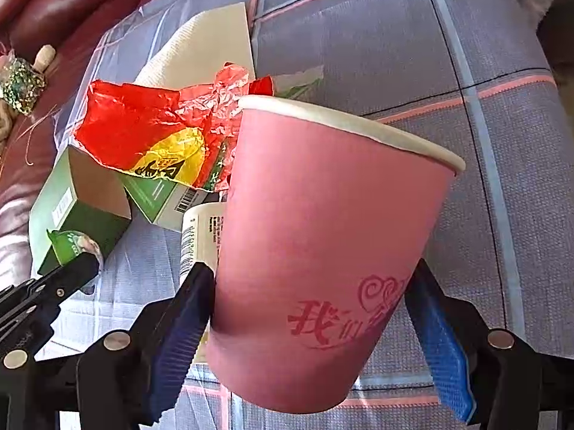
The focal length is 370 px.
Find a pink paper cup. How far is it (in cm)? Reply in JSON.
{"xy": [327, 251], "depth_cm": 8.4}
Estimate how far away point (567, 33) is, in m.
0.442
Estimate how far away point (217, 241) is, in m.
0.191
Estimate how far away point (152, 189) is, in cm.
25.6
